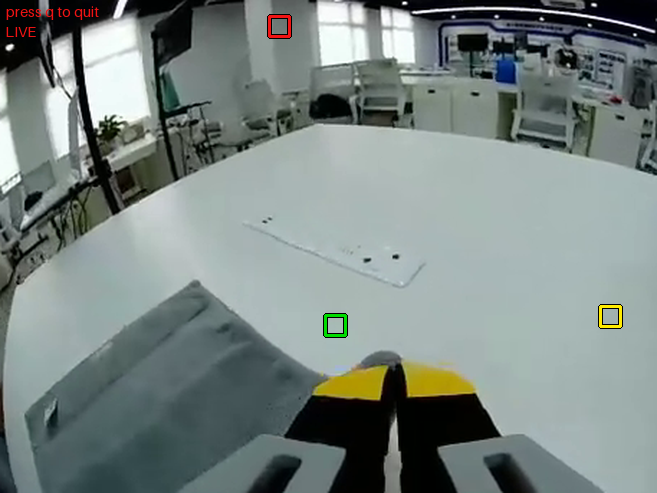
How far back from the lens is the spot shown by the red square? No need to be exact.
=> ~139 inches.
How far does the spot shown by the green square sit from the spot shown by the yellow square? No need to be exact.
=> ~11 inches.
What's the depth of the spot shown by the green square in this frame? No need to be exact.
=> ~11 inches.
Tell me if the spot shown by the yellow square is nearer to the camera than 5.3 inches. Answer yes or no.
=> No.
